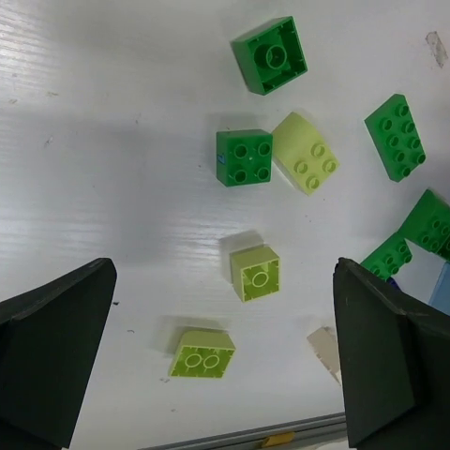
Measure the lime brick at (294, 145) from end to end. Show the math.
Actual size ≈ 5.0 cm
Endpoints: (278, 126), (325, 180)
Apparent size = √((325 − 278)² + (180 − 126)²) = 72 px
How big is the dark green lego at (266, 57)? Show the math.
Actual size ≈ 3.6 cm
Endpoints: (242, 70), (299, 42)
Apparent size = √((299 − 242)² + (70 − 42)²) = 64 px
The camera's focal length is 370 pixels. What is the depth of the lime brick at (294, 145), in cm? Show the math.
Distance from the camera = focal length × actual size / apparent size = 370 × 5.0 / 72 = 25.7 cm
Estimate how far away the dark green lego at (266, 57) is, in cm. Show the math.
Distance from the camera = focal length × actual size / apparent size = 370 × 3.6 / 64 = 20.8 cm
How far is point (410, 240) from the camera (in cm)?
32.8
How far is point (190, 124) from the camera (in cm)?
22.8
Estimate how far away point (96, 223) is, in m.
0.232
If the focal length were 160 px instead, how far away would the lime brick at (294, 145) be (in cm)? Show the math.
Distance from the camera = focal length × actual size / apparent size = 160 × 5.0 / 72 = 11.1 cm
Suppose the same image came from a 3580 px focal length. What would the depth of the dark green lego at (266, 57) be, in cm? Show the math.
Distance from the camera = focal length × actual size / apparent size = 3580 × 3.6 / 64 = 201.4 cm
